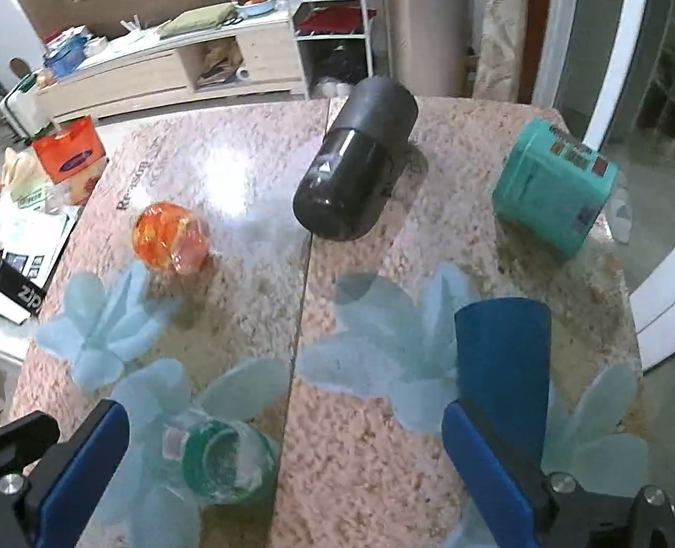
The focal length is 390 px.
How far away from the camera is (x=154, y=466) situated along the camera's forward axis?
26.2 centimetres

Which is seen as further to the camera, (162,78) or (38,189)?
(162,78)

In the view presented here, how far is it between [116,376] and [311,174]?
0.846 ft

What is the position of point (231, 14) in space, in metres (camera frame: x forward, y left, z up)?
(1.425, 0.444, 1.211)

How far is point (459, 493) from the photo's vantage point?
23.7 centimetres

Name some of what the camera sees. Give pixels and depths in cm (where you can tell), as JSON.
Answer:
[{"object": "teal glass", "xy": [228, 460]}, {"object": "blue cup", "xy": [505, 360], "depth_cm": 22.4}]

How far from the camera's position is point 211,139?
462mm

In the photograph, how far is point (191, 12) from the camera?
1.471 meters

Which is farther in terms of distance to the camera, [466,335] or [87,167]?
[87,167]

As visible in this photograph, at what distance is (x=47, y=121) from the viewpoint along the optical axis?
6.223 feet

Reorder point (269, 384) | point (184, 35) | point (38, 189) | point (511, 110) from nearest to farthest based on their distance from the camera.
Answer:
point (269, 384) < point (511, 110) < point (38, 189) < point (184, 35)

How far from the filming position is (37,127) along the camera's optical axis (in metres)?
1.870

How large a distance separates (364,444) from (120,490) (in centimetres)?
21.3

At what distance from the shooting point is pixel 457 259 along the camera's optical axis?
1.102 ft

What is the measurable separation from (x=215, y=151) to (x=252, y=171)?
7.3cm

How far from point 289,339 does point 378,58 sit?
5.077ft

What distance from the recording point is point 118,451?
0.088m

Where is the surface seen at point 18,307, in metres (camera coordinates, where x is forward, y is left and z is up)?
(0.663, 0.739, -0.070)
